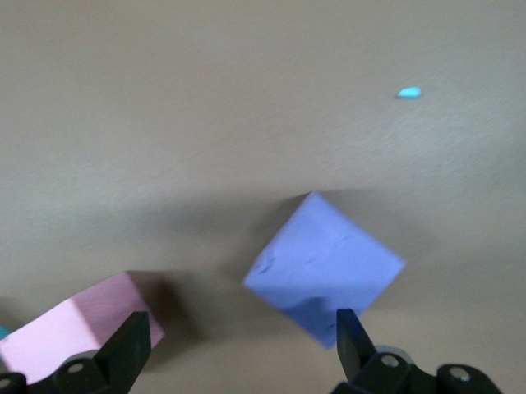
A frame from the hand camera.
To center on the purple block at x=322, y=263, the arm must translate right.
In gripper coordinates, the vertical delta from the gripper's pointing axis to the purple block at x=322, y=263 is 2.5 cm up.
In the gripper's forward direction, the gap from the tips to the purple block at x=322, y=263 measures 0.5 cm.
